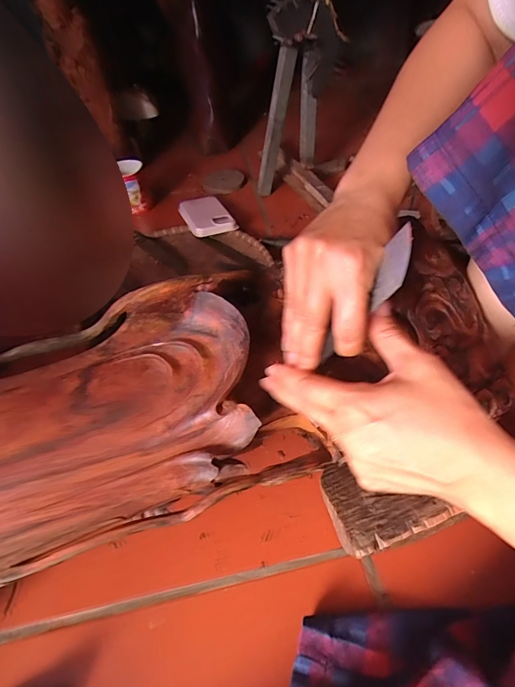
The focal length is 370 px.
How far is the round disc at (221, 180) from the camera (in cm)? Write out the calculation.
Opposite edges: (202, 186), (245, 176)
Real size ≈ 10.3 cm
Size in the image = √((245 - 202)² + (186 - 176)²) = 44 px
Distance = focal length × real size / size in the image = 370 × 10.3 / 44 = 86.6 cm
